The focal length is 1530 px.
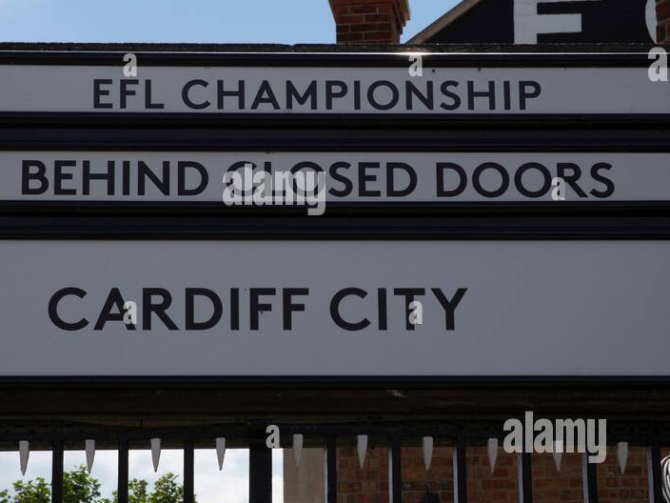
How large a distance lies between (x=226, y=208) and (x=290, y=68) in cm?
65

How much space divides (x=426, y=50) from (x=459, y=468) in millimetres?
1709

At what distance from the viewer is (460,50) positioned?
20.6 feet

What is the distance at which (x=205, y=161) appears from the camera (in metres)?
6.09

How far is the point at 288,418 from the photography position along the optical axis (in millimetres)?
5915

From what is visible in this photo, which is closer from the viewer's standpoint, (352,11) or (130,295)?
(130,295)

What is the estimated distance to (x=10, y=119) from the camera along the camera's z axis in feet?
19.8

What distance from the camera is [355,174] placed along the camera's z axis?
241 inches

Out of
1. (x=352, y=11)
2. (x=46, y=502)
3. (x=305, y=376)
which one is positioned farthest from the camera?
(x=46, y=502)

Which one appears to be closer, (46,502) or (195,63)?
(195,63)

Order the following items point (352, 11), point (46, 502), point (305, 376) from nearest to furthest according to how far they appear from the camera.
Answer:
point (305, 376) < point (352, 11) < point (46, 502)

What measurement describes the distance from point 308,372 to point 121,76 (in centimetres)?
143

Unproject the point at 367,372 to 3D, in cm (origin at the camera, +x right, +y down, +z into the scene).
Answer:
(12, 46, 587)

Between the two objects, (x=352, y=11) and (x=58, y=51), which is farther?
(x=352, y=11)

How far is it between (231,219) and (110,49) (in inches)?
34.2

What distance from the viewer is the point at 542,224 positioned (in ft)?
20.0

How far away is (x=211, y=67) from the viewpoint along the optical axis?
619 centimetres

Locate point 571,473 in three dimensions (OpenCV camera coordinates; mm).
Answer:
(2084, 1960, 13655)

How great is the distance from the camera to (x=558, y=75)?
628cm

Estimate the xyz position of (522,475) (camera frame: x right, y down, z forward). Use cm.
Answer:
(71, 85, 586)

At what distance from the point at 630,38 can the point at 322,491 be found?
598 centimetres

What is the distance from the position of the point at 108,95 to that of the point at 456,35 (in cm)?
1209

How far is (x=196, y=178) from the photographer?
6066 mm
